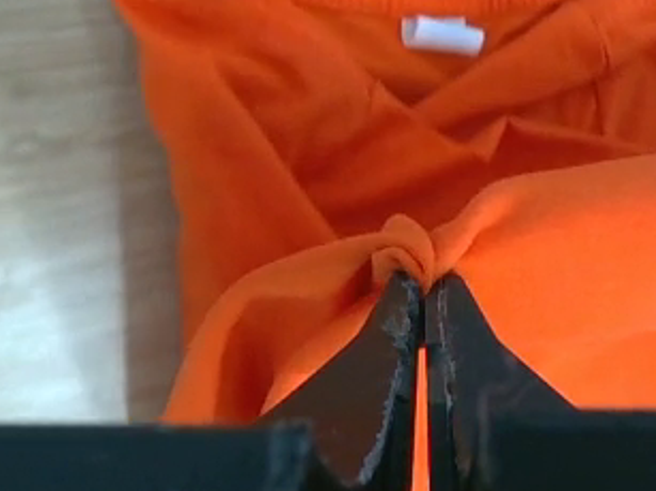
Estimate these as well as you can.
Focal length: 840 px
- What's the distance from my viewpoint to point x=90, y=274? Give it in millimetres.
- around 262 millimetres
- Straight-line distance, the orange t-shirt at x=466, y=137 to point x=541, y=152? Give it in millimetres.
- around 29 millimetres
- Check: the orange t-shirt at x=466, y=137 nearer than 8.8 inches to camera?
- no
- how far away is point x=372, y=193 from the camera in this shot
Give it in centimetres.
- around 27.8 centimetres
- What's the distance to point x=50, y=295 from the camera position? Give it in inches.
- around 10.2 inches
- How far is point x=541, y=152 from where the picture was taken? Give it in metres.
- around 0.296 metres
